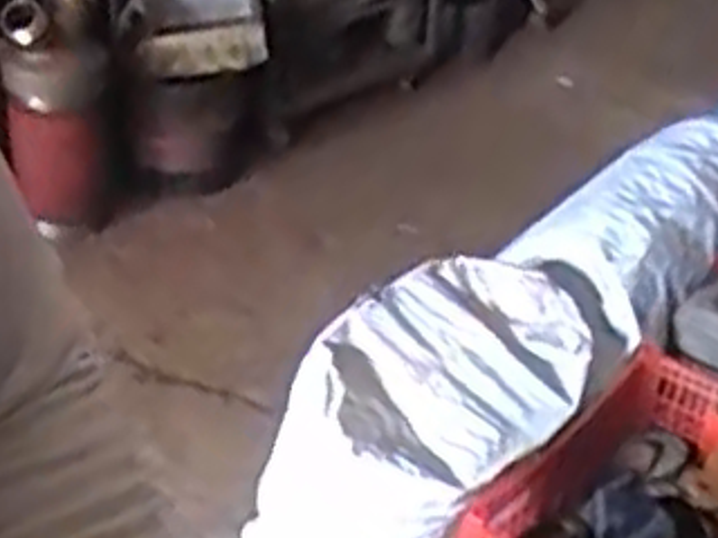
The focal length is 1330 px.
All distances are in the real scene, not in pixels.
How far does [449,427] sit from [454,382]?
0.175 ft

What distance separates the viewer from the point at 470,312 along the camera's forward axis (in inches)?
65.30

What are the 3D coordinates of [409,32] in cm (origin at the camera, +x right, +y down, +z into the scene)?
(10.4, -48.5, 273.5)

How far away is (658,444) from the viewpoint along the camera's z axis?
1.711 m

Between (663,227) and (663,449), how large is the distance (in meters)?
0.306

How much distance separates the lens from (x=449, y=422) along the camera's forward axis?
1547 millimetres

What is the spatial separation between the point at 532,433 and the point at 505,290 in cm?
21.2

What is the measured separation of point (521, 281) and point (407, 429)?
0.959 feet

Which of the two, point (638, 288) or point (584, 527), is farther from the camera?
point (638, 288)

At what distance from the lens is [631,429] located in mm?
1746

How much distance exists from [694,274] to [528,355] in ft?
0.999

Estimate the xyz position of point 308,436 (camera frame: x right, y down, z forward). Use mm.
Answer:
(-58, 194, 1539)

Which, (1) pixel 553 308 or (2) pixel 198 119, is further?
(2) pixel 198 119

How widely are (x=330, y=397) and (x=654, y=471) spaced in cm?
47.5

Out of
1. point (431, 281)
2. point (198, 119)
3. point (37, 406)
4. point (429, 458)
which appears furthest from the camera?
point (198, 119)

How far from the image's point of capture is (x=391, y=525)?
60.20 inches

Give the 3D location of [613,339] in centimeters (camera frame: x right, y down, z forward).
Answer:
(32.9, 9.1, 170.3)

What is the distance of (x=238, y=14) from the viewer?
7.891 feet

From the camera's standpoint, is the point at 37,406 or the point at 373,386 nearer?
the point at 37,406

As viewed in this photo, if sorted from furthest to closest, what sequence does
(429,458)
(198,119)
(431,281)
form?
1. (198,119)
2. (431,281)
3. (429,458)

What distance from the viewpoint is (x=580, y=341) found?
1650mm

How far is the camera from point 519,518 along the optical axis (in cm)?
154.6

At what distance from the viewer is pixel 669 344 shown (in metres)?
1.734
